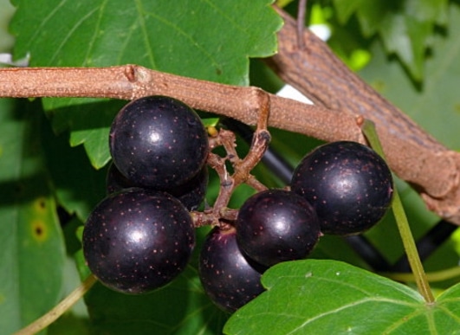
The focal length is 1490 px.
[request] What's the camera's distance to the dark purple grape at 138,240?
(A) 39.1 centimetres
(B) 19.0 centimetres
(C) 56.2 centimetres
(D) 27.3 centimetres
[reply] D
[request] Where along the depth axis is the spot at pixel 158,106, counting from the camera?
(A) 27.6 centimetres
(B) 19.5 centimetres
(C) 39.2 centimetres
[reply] A
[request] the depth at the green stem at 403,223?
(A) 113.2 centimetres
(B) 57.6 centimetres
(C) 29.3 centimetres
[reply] C
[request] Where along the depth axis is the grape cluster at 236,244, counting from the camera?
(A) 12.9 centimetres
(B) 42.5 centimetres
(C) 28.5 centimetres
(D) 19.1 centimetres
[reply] C
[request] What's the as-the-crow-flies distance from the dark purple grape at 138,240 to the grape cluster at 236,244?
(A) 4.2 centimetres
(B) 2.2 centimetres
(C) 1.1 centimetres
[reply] B
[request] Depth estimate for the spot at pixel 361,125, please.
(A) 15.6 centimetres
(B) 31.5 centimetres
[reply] B
